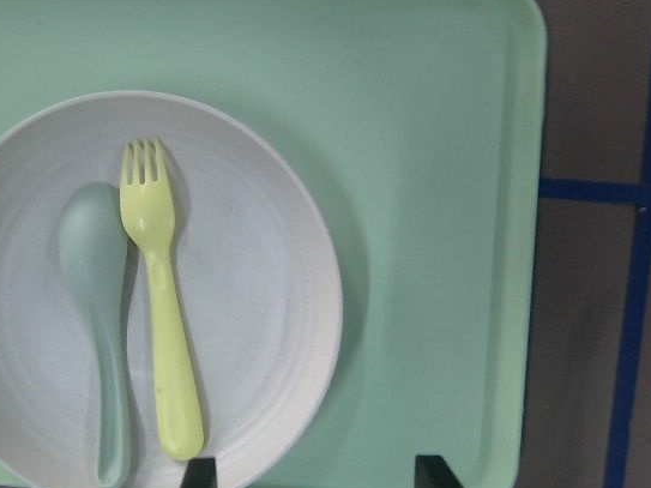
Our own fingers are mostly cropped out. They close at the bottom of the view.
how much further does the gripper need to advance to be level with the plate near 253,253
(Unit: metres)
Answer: Around 0.120 m forward.
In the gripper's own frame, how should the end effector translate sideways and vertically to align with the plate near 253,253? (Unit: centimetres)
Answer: Move 2.3 cm to the left and 6.2 cm up.
